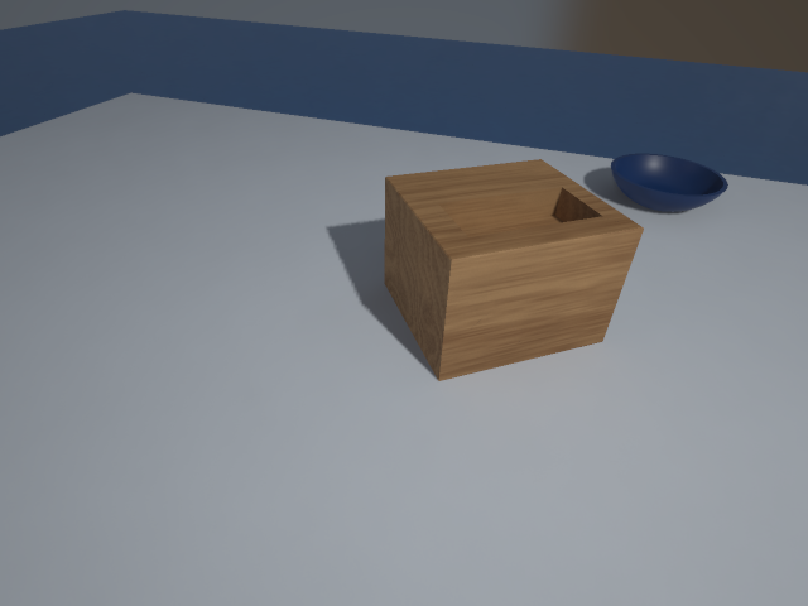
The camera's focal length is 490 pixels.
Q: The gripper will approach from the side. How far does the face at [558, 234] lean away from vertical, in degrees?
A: 89 degrees
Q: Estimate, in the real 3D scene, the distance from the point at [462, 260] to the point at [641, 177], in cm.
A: 29.0 centimetres
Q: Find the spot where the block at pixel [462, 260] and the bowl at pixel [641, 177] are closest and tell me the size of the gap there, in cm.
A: 11.4 centimetres
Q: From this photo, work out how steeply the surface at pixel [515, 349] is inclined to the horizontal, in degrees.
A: 90 degrees
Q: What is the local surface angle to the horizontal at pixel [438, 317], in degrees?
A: 90 degrees
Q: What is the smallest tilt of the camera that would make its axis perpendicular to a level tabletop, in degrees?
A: 53 degrees
